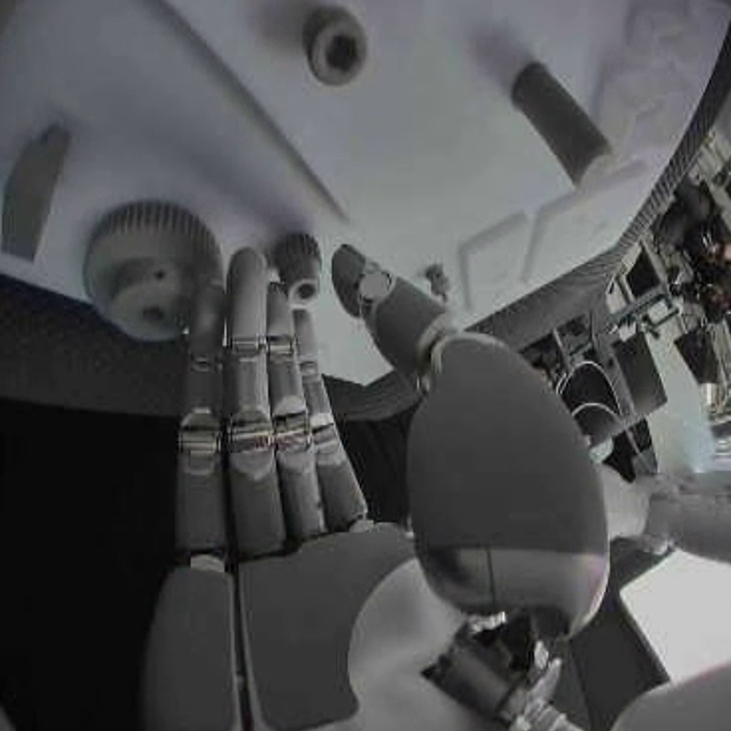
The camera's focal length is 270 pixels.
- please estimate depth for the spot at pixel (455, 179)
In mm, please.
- Roughly 115mm.
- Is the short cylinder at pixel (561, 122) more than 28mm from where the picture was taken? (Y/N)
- Y
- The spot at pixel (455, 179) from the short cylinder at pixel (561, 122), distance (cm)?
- Best guess: 6.5cm.
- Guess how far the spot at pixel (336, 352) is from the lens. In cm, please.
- Approximately 24.8cm.
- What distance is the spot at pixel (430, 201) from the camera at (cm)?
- Its depth is about 12.4cm.
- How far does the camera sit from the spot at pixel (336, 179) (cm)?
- Approximately 8.9cm.
